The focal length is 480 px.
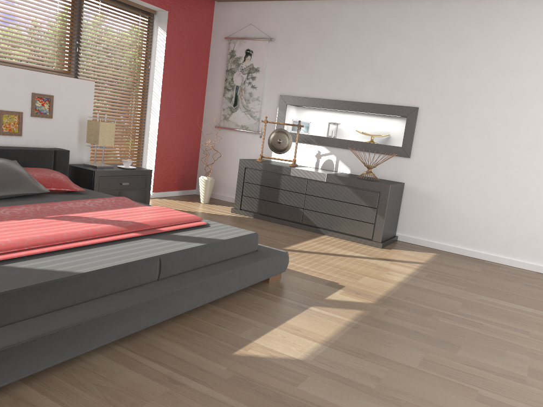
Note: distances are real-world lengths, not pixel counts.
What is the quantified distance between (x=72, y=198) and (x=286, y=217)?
7.38ft

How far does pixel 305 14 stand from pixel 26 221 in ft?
13.1

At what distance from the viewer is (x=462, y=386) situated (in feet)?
6.80

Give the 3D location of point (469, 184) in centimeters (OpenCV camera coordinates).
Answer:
(191, -19, 464)

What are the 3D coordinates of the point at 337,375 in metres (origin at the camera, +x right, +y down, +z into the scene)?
(0.28, 0.73, 2.03)

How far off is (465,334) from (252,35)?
4.30 m

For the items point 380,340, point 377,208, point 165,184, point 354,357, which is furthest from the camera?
point 165,184

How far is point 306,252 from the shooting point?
4024 millimetres

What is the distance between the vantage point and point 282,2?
5502mm

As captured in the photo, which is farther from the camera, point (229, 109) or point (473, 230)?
point (229, 109)

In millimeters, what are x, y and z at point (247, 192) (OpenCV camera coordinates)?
(-261, -116, 5258)

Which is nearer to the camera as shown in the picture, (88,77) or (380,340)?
(380,340)

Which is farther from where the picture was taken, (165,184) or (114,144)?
(165,184)

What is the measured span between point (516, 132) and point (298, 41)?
2.49 m

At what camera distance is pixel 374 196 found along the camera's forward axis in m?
4.54

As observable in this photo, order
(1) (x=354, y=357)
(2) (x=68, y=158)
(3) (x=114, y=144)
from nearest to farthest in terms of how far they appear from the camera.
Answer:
(1) (x=354, y=357), (2) (x=68, y=158), (3) (x=114, y=144)

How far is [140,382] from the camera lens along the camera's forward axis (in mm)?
1786

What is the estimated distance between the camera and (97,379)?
177 centimetres

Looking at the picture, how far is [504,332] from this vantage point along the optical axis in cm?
278

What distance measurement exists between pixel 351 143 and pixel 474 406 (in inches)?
141

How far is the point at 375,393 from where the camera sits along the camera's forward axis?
1.92m

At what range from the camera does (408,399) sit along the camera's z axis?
1914mm

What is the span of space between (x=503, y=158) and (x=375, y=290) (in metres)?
2.15
